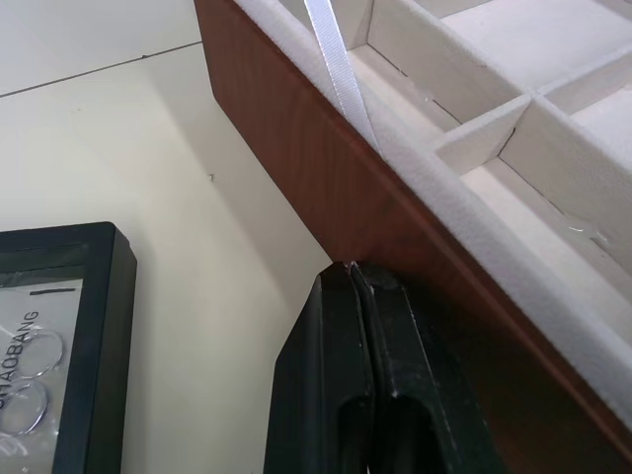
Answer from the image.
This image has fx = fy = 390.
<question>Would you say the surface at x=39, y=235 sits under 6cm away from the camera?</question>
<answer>nope</answer>
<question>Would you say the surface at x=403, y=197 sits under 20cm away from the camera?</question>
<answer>yep</answer>
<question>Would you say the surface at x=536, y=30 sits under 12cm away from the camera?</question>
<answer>nope</answer>
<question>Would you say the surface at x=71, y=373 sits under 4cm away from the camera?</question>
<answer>nope</answer>
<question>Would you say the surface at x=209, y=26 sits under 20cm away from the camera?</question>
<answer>yep</answer>
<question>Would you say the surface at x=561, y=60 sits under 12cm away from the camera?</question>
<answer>nope</answer>
